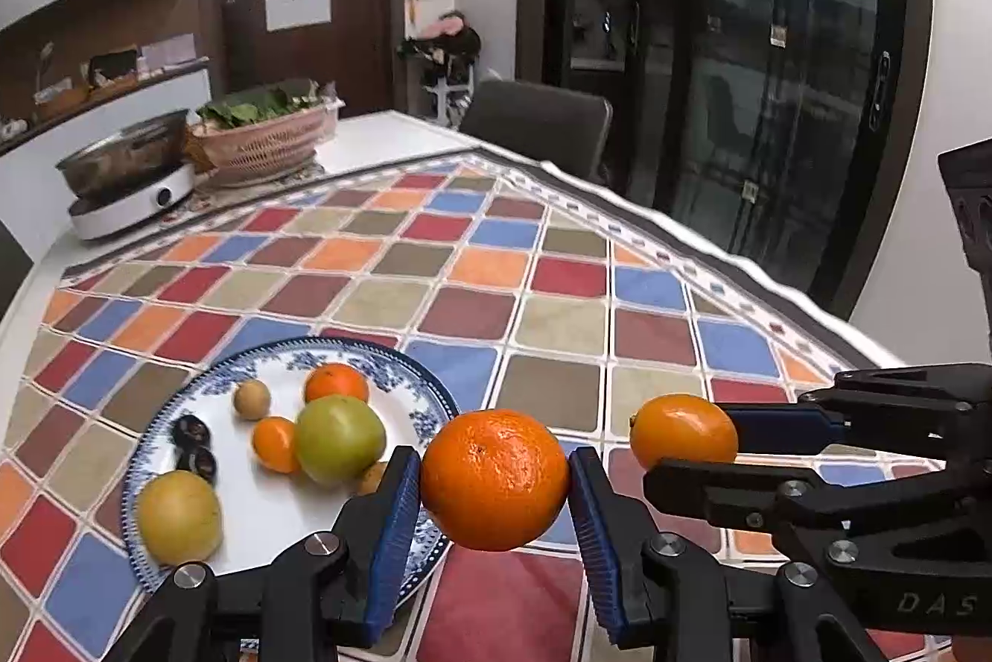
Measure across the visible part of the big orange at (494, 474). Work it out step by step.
Real size ≈ 3.8 cm
Edges: (494, 409), (494, 552)
Size in pixels = 552 - 409 = 143 px
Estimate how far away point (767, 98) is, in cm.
100.0
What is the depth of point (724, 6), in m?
0.963
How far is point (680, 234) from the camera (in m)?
0.498
